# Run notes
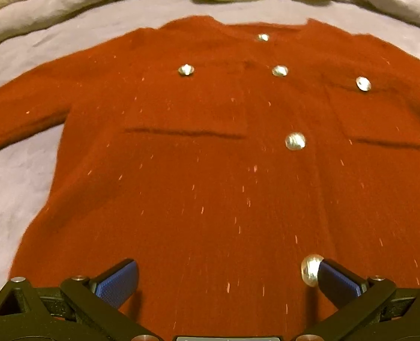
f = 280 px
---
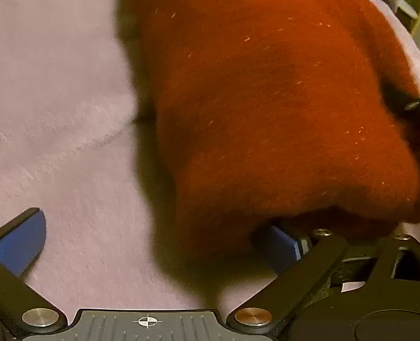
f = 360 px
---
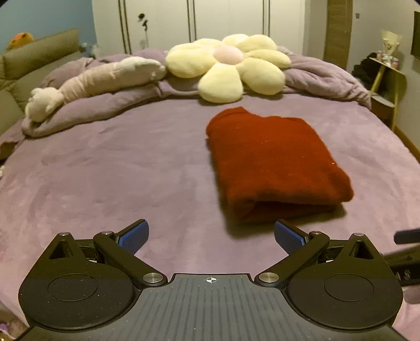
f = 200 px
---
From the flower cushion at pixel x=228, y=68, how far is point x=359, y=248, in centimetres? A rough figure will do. Best guess: 74 centimeters.
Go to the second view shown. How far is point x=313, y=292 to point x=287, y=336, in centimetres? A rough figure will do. Looks like 2 centimeters.
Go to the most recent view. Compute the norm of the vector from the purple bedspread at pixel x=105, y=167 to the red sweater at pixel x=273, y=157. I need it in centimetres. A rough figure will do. Looks like 38 centimeters.
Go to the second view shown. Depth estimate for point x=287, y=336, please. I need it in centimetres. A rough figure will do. Looks like 6 centimeters.
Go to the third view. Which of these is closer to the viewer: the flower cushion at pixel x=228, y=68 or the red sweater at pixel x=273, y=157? The red sweater sits closer.
